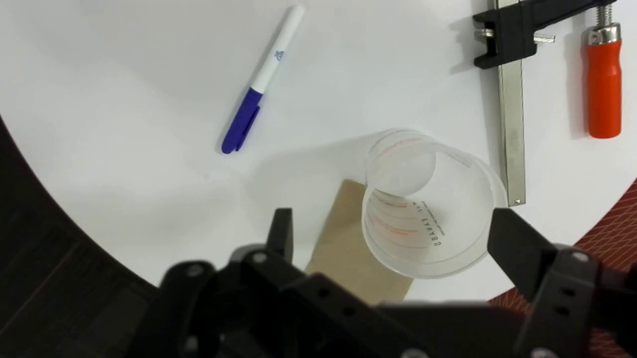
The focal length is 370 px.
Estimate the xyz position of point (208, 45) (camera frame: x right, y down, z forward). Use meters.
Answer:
(-0.094, -0.111, 0.302)

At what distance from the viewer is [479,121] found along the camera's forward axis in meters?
0.327

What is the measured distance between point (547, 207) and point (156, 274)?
402 millimetres

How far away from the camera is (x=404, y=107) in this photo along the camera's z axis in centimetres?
32.1

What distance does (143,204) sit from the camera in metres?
0.353

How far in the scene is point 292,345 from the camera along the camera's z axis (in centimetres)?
9.9

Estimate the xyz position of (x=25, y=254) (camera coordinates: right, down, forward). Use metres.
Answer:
(-0.994, 0.251, 1.226)

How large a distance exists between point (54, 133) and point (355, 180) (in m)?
0.275

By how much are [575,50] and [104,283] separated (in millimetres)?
1446

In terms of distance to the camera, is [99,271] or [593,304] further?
[99,271]

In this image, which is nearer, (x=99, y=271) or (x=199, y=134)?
(x=199, y=134)

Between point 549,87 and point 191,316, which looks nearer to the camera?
point 191,316

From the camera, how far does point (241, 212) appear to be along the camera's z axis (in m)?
0.358

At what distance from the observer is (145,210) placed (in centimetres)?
35.6

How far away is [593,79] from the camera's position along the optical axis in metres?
0.304

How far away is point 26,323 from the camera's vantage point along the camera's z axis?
1333 millimetres

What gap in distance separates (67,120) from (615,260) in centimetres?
83.5

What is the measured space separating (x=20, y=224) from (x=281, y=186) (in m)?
1.266

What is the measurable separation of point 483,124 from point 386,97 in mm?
92

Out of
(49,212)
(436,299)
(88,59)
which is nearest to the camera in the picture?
(88,59)

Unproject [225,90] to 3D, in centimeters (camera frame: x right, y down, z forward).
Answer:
(-8.3, -7.8, 31.5)

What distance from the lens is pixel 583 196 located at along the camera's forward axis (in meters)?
0.355

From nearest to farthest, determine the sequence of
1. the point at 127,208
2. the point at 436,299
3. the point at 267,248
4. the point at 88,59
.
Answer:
the point at 267,248
the point at 88,59
the point at 127,208
the point at 436,299
